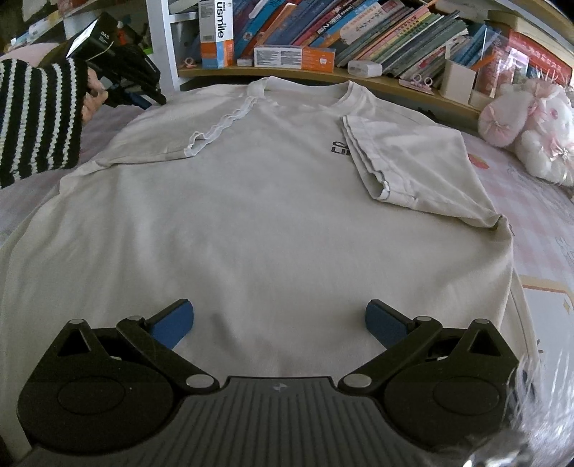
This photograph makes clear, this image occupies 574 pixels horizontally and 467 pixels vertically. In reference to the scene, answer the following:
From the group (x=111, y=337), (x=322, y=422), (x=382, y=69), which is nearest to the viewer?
(x=322, y=422)

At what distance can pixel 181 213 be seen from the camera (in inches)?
8.06

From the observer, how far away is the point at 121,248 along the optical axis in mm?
179

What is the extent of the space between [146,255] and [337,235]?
138 mm

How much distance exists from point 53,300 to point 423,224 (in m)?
0.296

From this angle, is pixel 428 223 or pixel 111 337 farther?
pixel 428 223

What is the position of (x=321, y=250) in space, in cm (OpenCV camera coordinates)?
(3.0, 0.7, 18.0)

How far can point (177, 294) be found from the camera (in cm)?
15.5

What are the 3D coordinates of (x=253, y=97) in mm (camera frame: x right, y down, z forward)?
(-39, -225, 381)

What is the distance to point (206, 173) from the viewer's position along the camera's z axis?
241mm

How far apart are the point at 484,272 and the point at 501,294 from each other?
23 millimetres

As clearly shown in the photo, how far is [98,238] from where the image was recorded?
18.6cm

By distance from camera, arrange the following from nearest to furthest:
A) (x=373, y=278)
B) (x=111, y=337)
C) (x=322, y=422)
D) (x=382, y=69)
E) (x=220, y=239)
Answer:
(x=322, y=422) < (x=111, y=337) < (x=373, y=278) < (x=220, y=239) < (x=382, y=69)

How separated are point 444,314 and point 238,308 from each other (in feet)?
0.421

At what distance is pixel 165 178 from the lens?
0.238 metres

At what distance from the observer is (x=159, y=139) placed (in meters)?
0.297

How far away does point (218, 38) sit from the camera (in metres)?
0.376

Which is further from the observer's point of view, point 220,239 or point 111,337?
point 220,239

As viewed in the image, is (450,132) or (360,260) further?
(450,132)

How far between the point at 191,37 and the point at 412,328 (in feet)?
2.083

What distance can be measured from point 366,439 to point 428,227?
19.6 centimetres

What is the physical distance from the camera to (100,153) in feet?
0.936

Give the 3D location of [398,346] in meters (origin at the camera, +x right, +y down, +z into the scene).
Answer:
(0.035, 0.031, 0.069)
